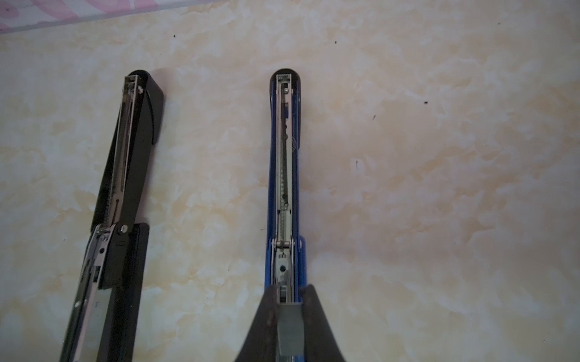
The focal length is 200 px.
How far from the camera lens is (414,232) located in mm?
165

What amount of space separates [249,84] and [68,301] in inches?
9.78

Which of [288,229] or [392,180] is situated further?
[392,180]

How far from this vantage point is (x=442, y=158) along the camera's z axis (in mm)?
178

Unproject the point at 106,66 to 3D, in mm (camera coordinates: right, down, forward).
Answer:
(-216, -128, 241)

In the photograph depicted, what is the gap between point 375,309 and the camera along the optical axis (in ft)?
0.505

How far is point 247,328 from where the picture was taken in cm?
15.8

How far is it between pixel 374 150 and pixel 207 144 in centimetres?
15.9

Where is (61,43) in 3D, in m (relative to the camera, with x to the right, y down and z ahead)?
(-0.287, -0.164, 0.258)

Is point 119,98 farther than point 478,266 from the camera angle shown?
Yes

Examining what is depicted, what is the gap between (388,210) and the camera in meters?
0.171

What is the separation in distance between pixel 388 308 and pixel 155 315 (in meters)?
0.186

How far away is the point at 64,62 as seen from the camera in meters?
0.249

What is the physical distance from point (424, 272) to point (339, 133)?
0.127m

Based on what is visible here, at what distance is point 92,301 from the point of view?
14.5 centimetres

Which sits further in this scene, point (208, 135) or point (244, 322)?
point (208, 135)

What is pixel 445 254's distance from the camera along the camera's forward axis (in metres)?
0.159

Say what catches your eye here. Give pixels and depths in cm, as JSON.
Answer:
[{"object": "short silvery-grey staple strip", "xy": [290, 326], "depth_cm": 8.7}, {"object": "unfolded blue stapler", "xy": [284, 172], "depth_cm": 15.9}]
